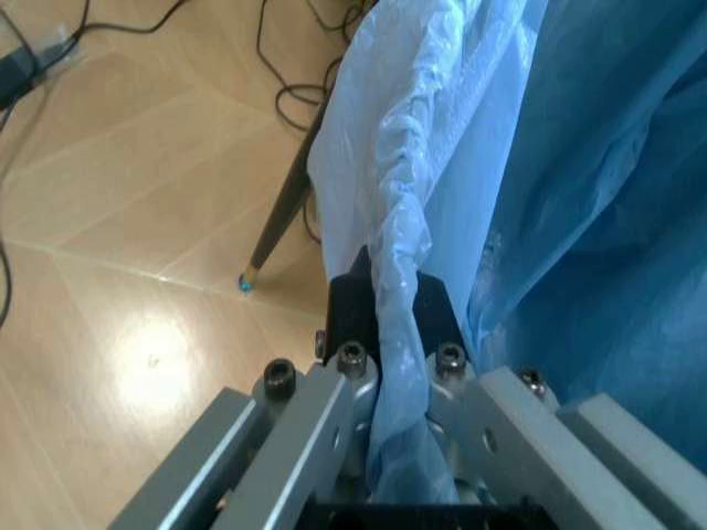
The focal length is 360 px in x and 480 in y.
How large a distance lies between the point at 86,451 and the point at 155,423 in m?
0.114

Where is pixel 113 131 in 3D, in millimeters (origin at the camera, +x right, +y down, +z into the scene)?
(-542, -233, 798)

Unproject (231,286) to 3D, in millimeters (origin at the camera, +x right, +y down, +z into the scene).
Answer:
(-282, 29, 827)

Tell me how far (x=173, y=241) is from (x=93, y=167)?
20.3 cm

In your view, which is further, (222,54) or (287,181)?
(222,54)

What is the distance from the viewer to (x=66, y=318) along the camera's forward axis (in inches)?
27.10

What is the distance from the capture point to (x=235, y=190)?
0.883 meters

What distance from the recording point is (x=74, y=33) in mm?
812

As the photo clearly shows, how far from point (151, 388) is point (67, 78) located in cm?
55.3

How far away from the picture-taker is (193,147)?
865 mm

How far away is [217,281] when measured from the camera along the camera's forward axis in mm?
817

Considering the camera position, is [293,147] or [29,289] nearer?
[29,289]

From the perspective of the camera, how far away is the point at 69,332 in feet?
2.244

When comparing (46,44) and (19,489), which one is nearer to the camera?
(19,489)

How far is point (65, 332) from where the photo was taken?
68.2cm

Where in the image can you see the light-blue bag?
(402, 254)

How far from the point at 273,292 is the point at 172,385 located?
261mm

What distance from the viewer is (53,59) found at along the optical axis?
0.774 meters
